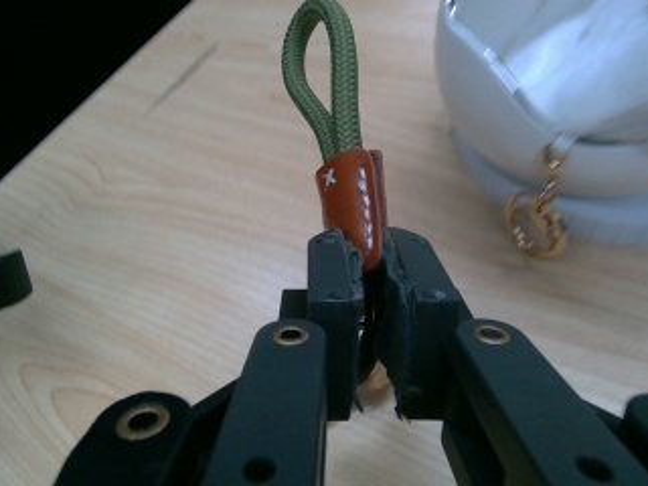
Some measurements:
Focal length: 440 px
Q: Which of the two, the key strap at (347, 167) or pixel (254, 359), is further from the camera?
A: the key strap at (347, 167)
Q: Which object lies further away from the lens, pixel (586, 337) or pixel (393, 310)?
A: pixel (586, 337)
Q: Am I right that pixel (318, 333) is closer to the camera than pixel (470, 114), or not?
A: yes
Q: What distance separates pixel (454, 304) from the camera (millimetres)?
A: about 77 millimetres
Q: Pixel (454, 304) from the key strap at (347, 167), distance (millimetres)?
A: about 42 millimetres
